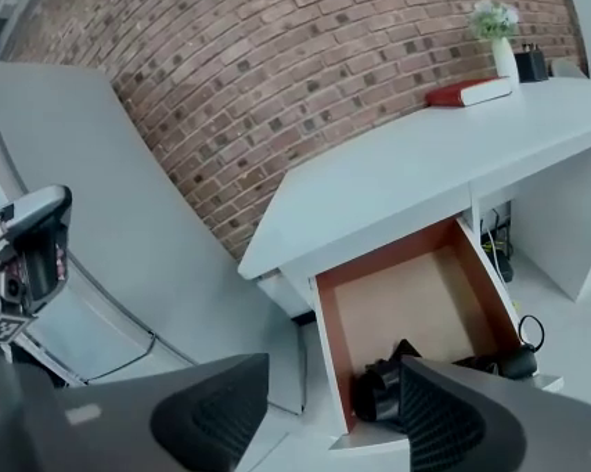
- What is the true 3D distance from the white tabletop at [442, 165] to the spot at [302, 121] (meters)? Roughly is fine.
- 0.59 m
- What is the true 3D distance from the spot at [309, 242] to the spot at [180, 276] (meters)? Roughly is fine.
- 0.49 m
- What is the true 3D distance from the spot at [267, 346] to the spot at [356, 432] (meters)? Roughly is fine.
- 0.60 m
